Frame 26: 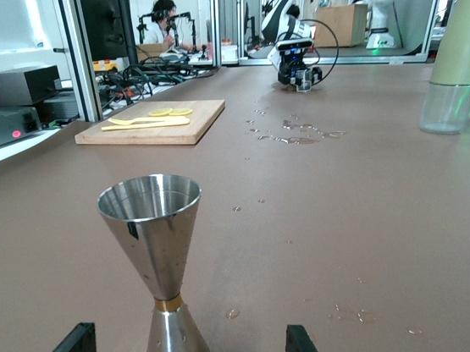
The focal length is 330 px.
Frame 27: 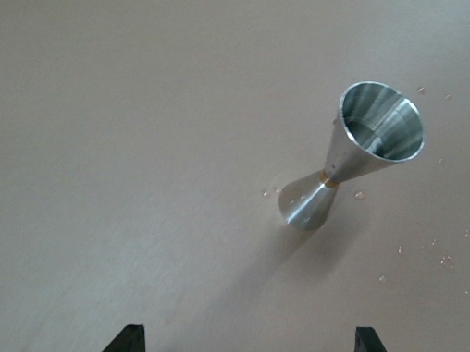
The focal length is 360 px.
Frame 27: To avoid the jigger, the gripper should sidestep left.
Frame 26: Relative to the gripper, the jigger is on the left.
